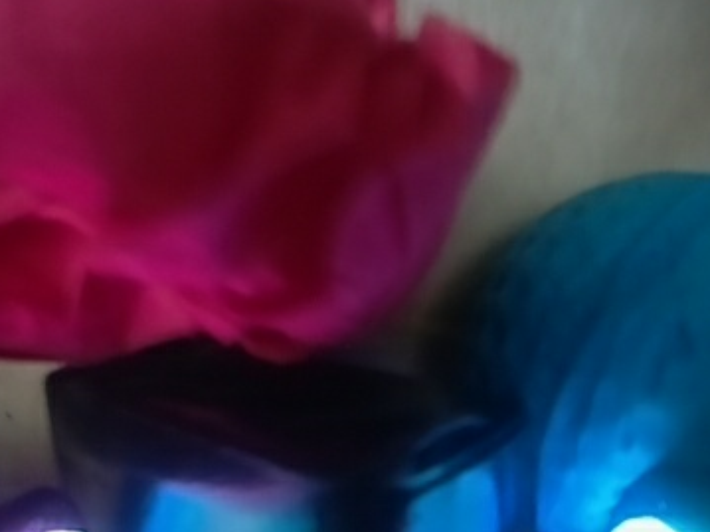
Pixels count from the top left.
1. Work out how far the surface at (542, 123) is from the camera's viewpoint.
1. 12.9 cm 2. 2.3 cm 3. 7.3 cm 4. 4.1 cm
3.
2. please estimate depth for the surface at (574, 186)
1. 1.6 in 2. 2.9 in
2.
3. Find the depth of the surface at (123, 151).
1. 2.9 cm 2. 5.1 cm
1.
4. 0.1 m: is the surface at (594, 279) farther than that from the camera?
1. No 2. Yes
1.
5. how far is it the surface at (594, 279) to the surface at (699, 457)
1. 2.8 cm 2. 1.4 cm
2.
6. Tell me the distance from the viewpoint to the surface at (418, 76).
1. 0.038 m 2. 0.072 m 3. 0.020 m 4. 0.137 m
1.
